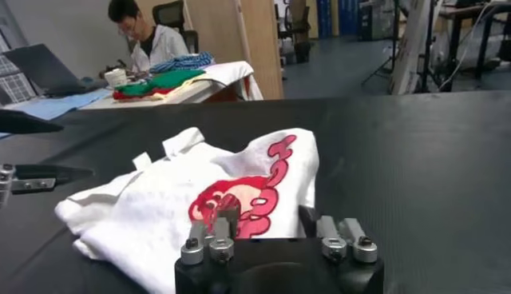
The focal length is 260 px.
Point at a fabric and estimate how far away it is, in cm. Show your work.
Location: (192, 61)
Opposite edges: (149, 70), (212, 57)
Size in pixels = sqrt((212 - 149)^2 + (70 - 57)^2) = 64 px
Physical size ≈ 29.6 cm
Distance from the camera = focal length * physical size / size in pixels = 260 * 29.6 / 64 = 120.2 cm
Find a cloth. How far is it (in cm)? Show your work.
Location: (128, 216)
Opposite edges: (83, 254), (316, 150)
Size in pixels = sqrt((316 - 83)^2 + (254 - 150)^2) = 255 px
Physical size ≈ 25.4 cm
Distance from the camera = focal length * physical size / size in pixels = 260 * 25.4 / 255 = 25.9 cm
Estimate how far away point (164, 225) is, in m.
0.244
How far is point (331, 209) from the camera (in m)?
0.266
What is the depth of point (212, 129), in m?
0.517
